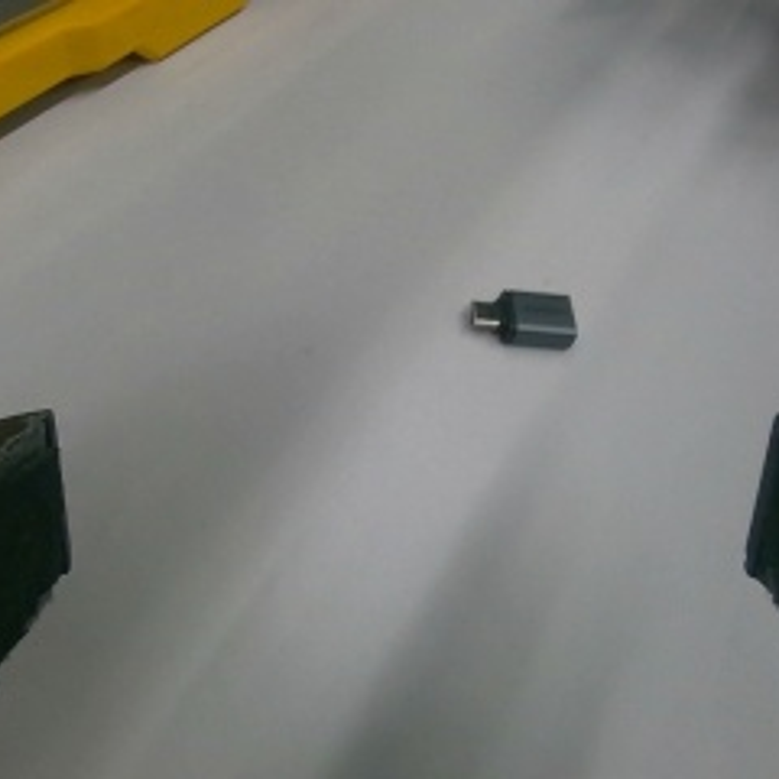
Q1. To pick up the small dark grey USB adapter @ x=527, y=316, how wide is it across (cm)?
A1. 1.4

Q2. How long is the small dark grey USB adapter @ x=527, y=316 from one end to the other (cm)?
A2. 2.7

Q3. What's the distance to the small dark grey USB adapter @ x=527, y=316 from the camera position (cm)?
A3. 18.3

